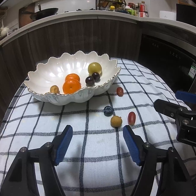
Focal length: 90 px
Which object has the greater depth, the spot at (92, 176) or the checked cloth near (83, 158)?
The checked cloth near (83, 158).
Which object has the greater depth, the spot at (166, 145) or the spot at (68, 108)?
The spot at (68, 108).
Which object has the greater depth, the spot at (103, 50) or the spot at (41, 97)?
The spot at (103, 50).
